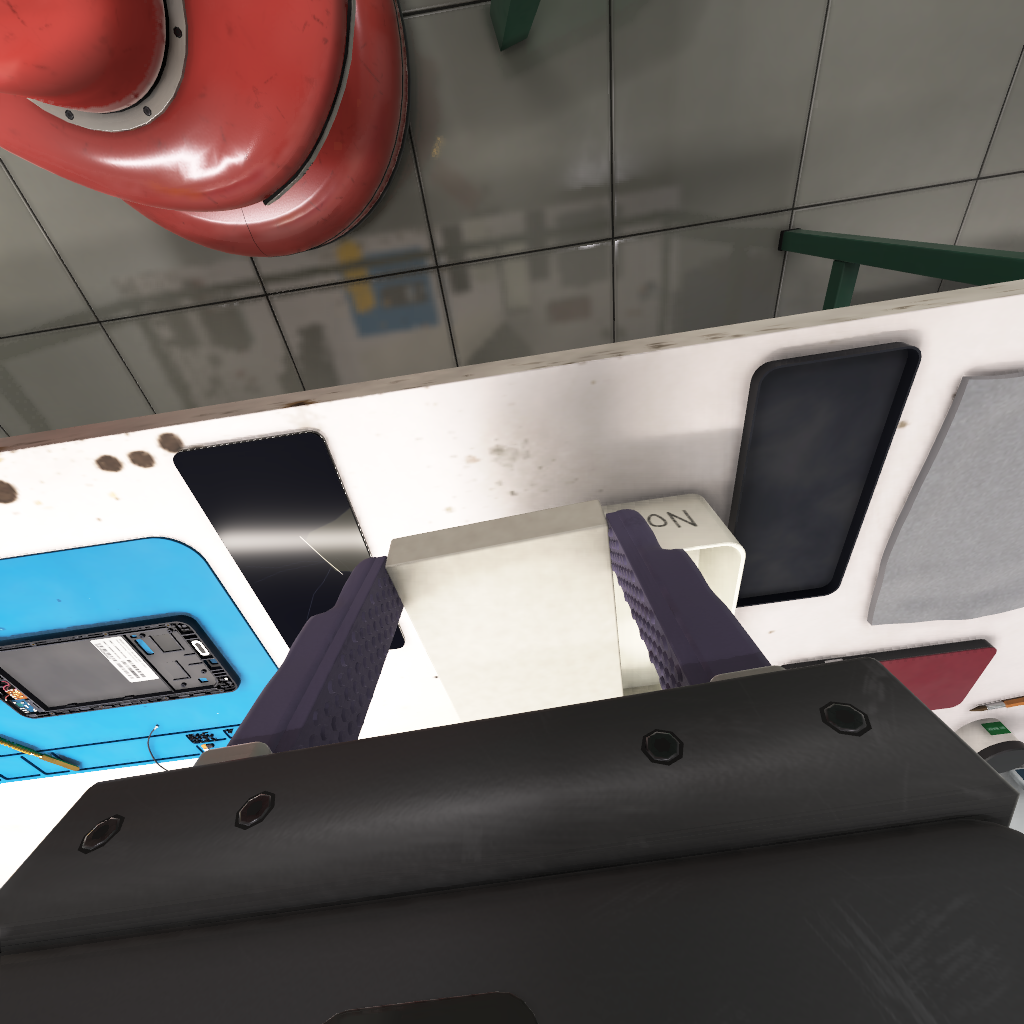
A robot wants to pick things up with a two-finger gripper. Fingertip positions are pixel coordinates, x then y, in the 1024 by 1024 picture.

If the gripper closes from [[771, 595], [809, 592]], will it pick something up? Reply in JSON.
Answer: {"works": false, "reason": "slips"}

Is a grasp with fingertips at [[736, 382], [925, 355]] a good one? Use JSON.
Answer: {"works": false, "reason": "off_balance"}

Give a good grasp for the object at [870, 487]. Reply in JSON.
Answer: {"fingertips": [[728, 444], [903, 418]]}

